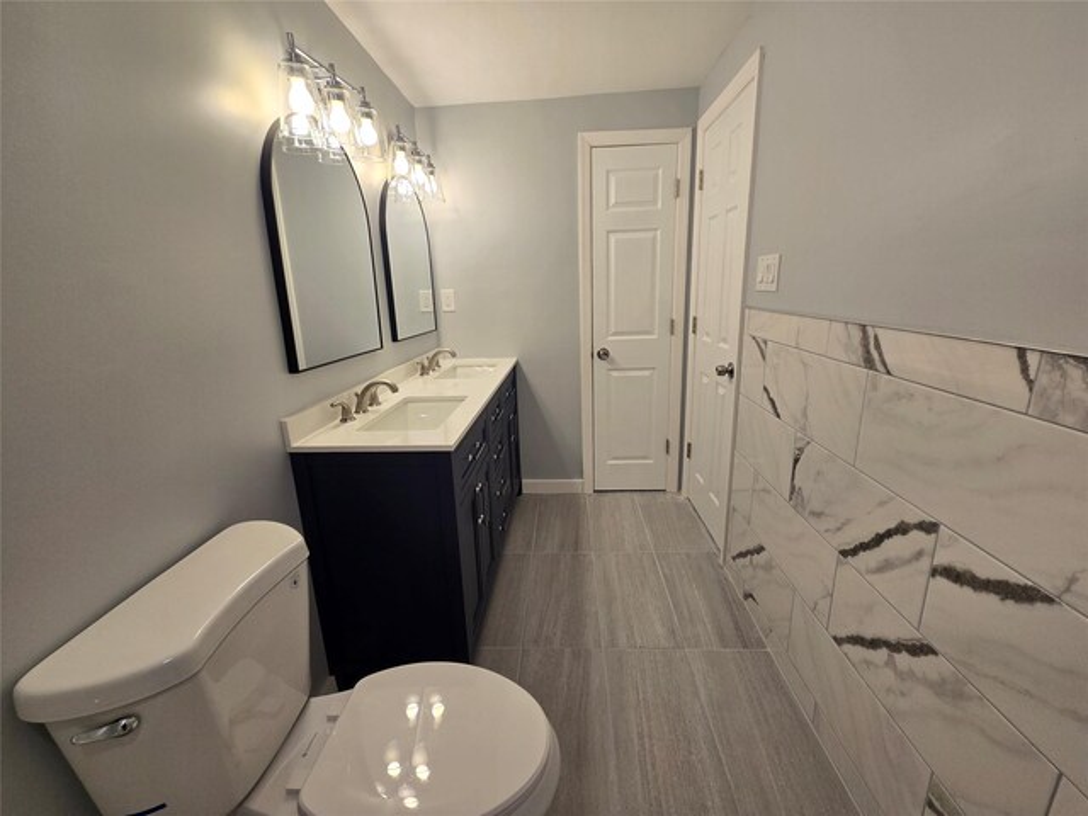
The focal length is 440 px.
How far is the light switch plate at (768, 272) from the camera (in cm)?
158.6
